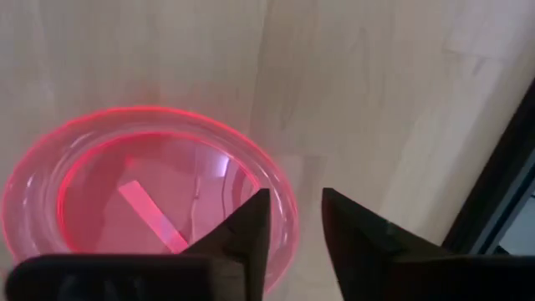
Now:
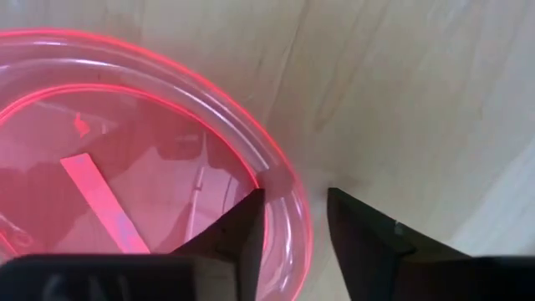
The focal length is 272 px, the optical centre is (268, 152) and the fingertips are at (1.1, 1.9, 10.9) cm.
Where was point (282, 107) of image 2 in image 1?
[256, 119]
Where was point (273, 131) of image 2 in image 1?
[255, 138]
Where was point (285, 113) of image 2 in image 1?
[259, 122]
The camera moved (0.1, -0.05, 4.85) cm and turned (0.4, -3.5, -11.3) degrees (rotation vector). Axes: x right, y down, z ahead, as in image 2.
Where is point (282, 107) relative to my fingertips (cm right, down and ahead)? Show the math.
Match in image 1: (256, 119)
Lens distortion: small
Without the rotation = (256, 119) rotated by (-0.4, 3.5, 11.3) degrees = (279, 121)
Shift in y = 121 − 107 = 14 px
Pixels from centre = 121 − 152 = -31 px
Depth = (focal length × move down − pixels from centre × move ahead) ÷ shift = (272 × (-0.05) − (-31) × 4.85) ÷ 14 = (-13.6 − (-150.35)) ÷ 14 = 136.75 ÷ 14 = 9.8 cm
Right of the camera = (x − centre x) × depth ÷ focal length = (282 − 268) × 9.8 ÷ 272 = 0.5 cm
Down from the camera = (y − centre y) × depth ÷ focal length = (107 − 152) × 9.8 ÷ 272 = -1.6 cm
From the fingertips = (right, down, depth) − fingertips = (0.5, -1.6, 9.8) − (1.1, 1.9, 10.9) = (-0.6, -3.5, -1.1) cm
Is that point where the fingertips would close? no
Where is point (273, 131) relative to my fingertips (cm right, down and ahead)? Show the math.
Match in image 1: (255, 138)
Lens distortion: small
Without the rotation = (255, 138) rotated by (-0.4, 3.5, 11.3) degrees = (274, 139)
Shift in y = 139 − 131 = 8 px, too small to triangulate
Depth by eye ≈ 9.6 cm
Right of the camera = (x − centre x) × depth ÷ focal length = (273 − 268) × 9.6 ÷ 272 = 0.2 cm
Down from the camera = (y − centre y) × depth ÷ focal length = (131 − 152) × 9.6 ÷ 272 = -0.7 cm
From the fingertips = (right, down, depth) − fingertips = (0.2, -0.7, 9.6) − (1.1, 1.9, 10.9) = (-0.9, -2.6, -1.3) cm
Is that point where the fingertips would close? no
